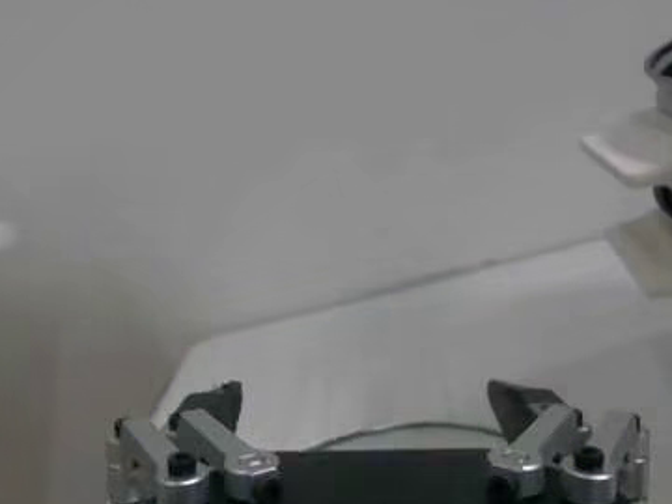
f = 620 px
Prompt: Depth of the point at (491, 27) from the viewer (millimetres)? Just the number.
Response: 591

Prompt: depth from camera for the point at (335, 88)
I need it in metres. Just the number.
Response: 0.620

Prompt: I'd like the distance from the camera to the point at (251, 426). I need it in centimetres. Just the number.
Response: 53.6

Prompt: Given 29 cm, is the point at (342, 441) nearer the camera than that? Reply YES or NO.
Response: NO.

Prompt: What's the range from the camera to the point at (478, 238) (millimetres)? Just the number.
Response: 672

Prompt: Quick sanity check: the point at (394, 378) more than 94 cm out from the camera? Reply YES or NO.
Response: NO.

